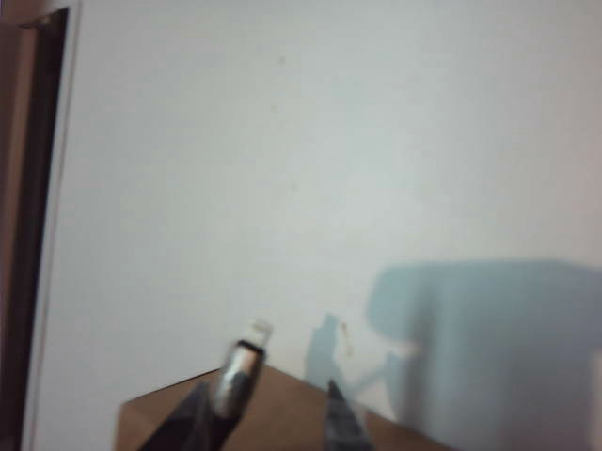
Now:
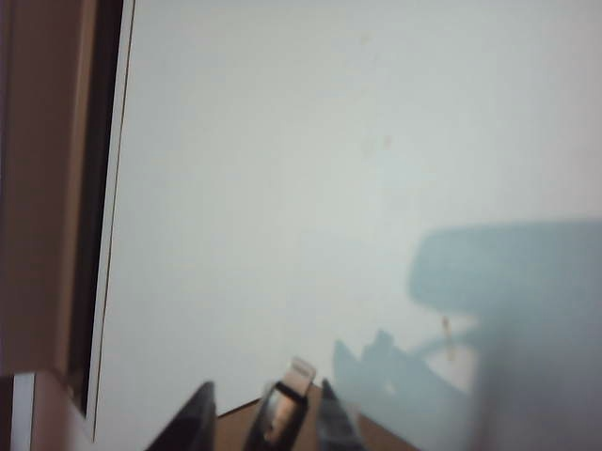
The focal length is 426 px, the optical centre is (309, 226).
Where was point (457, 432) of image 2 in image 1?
[358, 414]
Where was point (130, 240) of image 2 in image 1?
[69, 294]
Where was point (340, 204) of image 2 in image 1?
[260, 245]
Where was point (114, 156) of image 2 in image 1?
[51, 216]
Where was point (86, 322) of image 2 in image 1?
[22, 382]
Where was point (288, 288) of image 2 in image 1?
[222, 320]
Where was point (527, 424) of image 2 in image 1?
[403, 396]
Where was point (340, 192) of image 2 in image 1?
[259, 235]
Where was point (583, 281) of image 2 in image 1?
[426, 285]
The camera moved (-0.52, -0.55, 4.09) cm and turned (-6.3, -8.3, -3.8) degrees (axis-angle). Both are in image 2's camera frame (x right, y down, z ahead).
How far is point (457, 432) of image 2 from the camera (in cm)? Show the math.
Match in image 1: (358, 414)
Lens distortion: small
Without the rotation = (358, 414) rotated by (6.3, 8.3, 3.8) degrees = (408, 369)
Parallax in y = 369 − 432 = -63 px
Pixels from centre = 369 − 226 = 143 px
Depth = (focal length × move down − pixels from centre × move ahead) / parallax = (426 × (-0.55) − 143 × 4.09) / (-63) = (-234.3 − 584.87) / (-63) = -819.17 / (-63) = 13.0 cm
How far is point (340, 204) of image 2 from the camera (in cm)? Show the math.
Match in image 1: (260, 245)
Lens distortion: small
Without the rotation = (260, 245) rotated by (6.3, 8.3, 3.8) degrees = (322, 197)
Parallax in x = 322 − 340 = -18 px
Pixels from centre = 322 − 309 = 13 px
Depth = (focal length × move right − pixels from centre × move ahead) / parallax = (426 × (-0.52) − 13 × 4.09) / (-18) = (-221.52 − 53.17) / (-18) = -274.69 / (-18) = 15.3 cm
